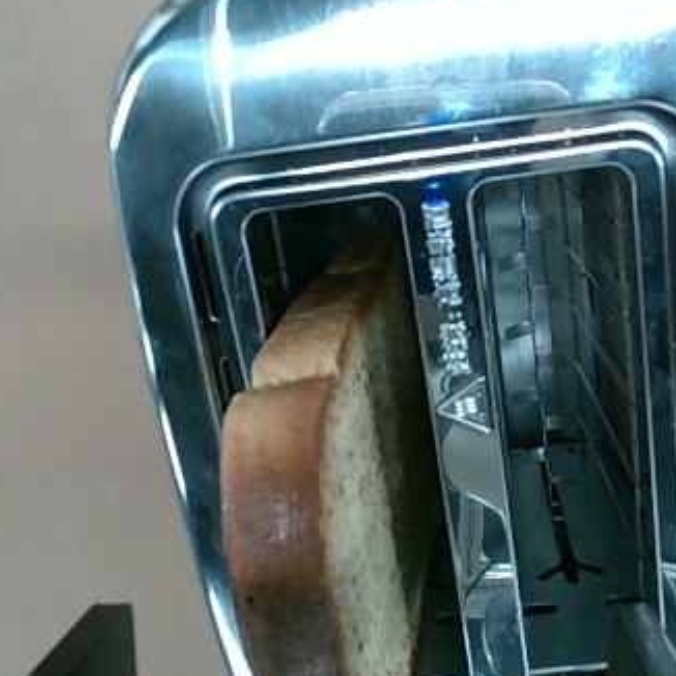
Operator: In the frame, which way do you look from the toaster at pixel x=517, y=94 to find the bread slice at pixel x=328, y=467: down or up? Format: JSON
Robot: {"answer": "down"}
Operator: To bring the bread slice at pixel x=328, y=467 to the toaster at pixel x=517, y=94, should the robot move it toward the left or the right side of the image? Format: JSON
Robot: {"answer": "right"}
